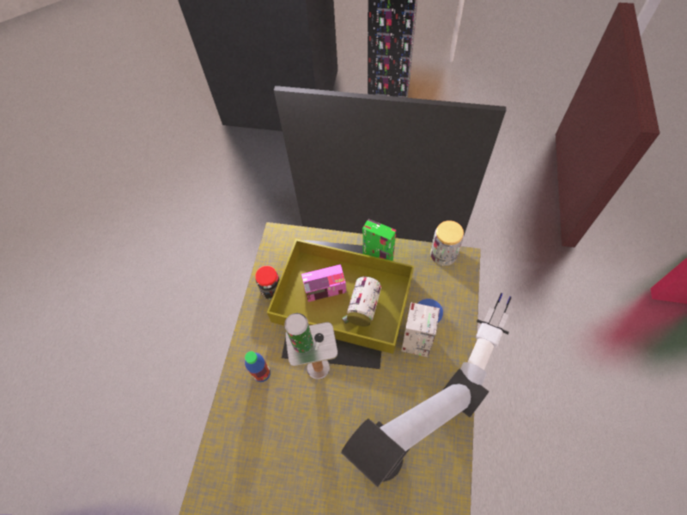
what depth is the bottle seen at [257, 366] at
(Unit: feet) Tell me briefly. The bottle seen at [257, 366] sits about 4.1 feet away.
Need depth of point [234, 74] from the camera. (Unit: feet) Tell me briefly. Depth: 7.9 feet.
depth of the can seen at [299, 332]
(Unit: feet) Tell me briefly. The camera is 3.5 feet from the can seen at [299, 332].
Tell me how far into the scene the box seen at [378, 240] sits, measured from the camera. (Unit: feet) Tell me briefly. Its depth is about 4.6 feet.
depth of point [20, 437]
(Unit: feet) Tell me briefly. Close to 6.3 feet.
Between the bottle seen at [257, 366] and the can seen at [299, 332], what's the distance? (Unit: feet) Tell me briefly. Close to 0.9 feet.
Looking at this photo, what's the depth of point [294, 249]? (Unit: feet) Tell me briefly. It's about 4.9 feet away.
